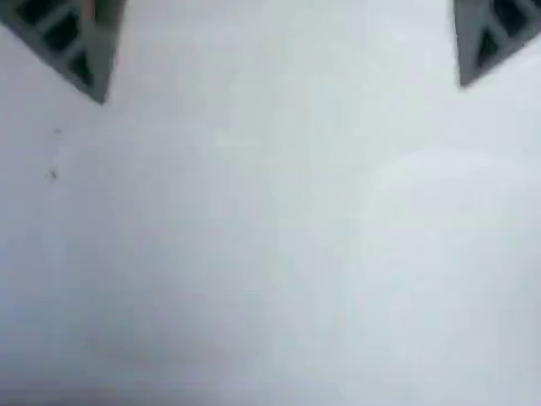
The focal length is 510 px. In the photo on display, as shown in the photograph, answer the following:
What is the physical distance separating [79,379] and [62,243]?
4.8 centimetres

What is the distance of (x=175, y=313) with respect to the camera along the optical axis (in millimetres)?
188

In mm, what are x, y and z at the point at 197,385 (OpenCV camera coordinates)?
(-26, 66, 189)

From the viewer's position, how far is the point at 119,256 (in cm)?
18.5

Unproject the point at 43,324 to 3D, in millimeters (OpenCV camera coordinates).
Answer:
(-78, 42, 181)

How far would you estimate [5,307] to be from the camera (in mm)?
179

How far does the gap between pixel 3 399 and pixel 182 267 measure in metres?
0.07

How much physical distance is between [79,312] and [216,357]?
0.167 ft

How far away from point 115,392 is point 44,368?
0.03 m

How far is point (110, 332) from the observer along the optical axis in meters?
0.18

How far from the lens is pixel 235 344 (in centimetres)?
19.2

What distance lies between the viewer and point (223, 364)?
191 millimetres

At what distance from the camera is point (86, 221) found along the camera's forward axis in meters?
0.18

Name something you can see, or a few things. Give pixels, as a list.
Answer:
- white paper [279, 252]

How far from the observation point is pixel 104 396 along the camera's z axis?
183mm
